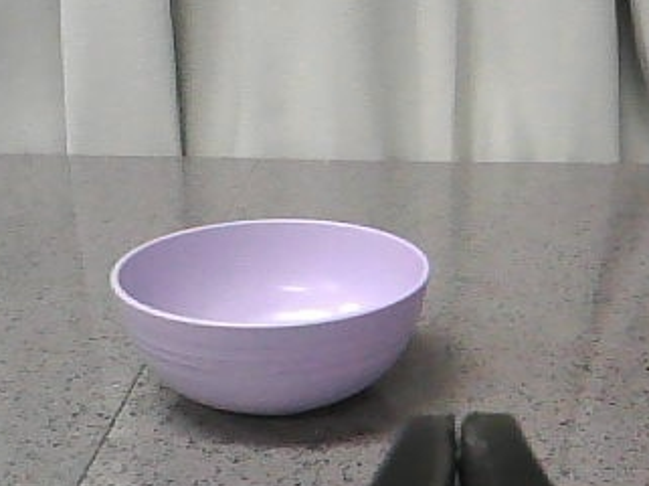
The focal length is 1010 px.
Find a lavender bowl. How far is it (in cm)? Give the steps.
Location: (284, 351)
Edges: (122, 316), (417, 316)
Apparent size = 417 − 122 = 295 px
Real size ≈ 11.7 cm
Distance = focal length × real size ÷ apparent size = 1010 × 11.7 ÷ 295 = 40.1 cm
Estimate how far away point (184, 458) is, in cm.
39.7
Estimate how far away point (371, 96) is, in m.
0.875
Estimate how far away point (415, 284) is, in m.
0.452
